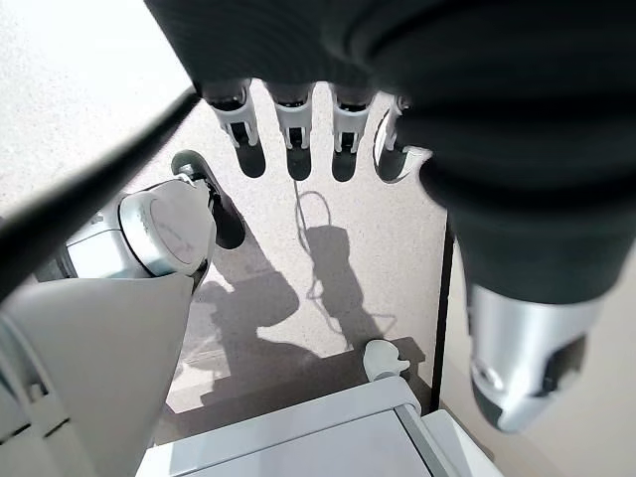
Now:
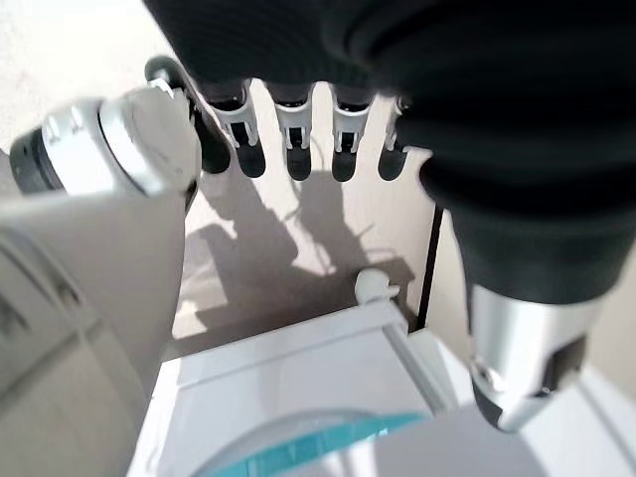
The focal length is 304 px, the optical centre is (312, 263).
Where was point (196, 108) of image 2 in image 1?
[215, 194]
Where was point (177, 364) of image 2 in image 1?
[175, 446]
